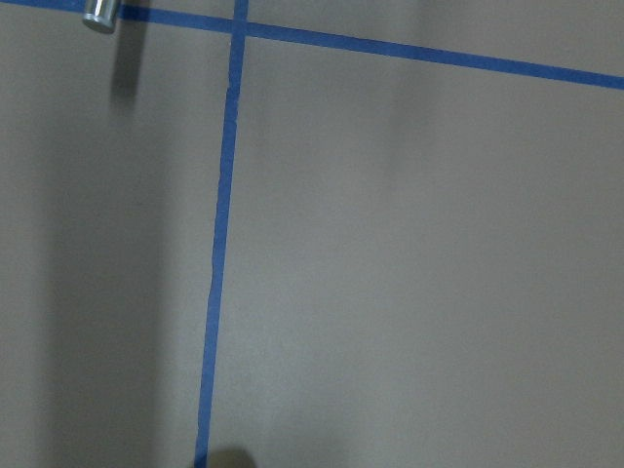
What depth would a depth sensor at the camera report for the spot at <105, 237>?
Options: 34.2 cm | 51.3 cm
34.2 cm

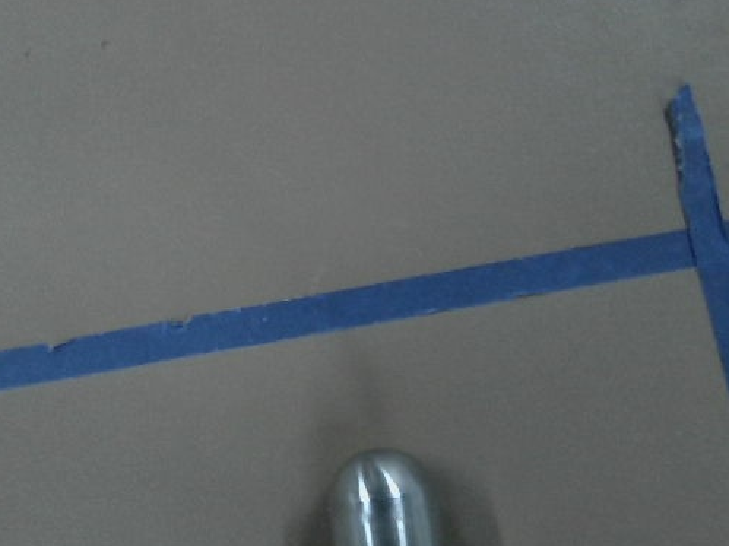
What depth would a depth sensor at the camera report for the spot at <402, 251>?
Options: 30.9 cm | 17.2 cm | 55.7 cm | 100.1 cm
17.2 cm

